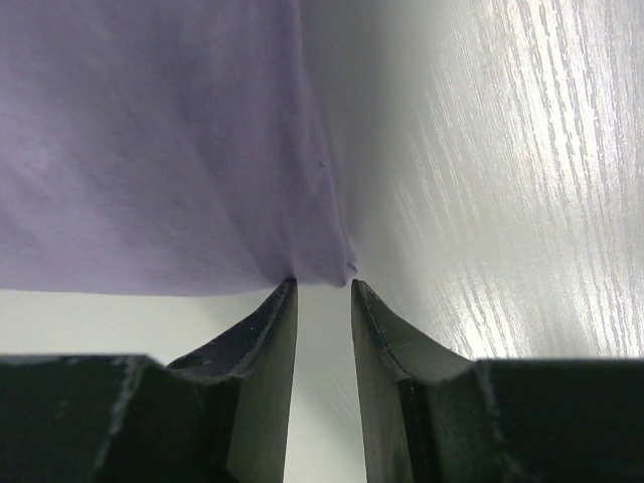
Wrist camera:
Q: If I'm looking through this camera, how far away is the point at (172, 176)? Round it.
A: 0.16m.
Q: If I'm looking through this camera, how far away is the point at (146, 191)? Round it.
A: 0.16m.
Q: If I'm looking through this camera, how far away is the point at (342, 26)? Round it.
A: 0.13m.
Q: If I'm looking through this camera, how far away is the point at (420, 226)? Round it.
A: 0.16m.
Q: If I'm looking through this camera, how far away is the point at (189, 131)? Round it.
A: 0.15m.
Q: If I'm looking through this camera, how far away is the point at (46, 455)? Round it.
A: 0.03m.
